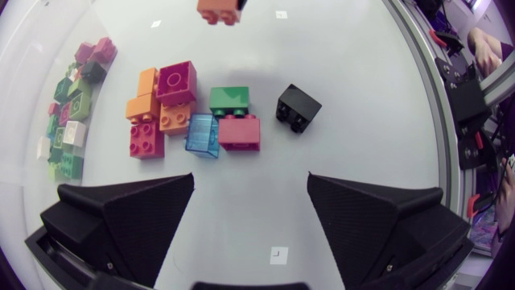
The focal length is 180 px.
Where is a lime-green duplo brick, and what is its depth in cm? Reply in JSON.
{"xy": [228, 97], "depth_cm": 14.4}
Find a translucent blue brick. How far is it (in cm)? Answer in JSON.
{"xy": [203, 146], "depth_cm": 13.5}
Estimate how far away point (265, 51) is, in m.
0.194
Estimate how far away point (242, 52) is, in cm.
19.5
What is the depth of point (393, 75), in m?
0.178
